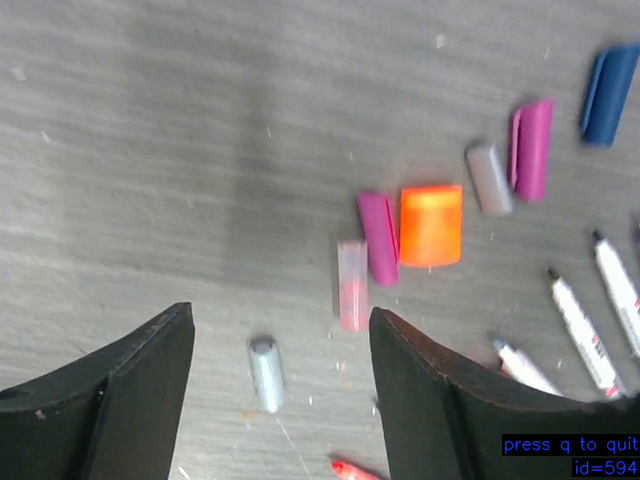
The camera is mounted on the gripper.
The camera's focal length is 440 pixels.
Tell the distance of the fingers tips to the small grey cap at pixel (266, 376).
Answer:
62 millimeters
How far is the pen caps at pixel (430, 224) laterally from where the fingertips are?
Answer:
right: 62 millimeters
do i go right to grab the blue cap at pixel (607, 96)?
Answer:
yes
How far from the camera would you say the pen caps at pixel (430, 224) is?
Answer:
181 millimeters
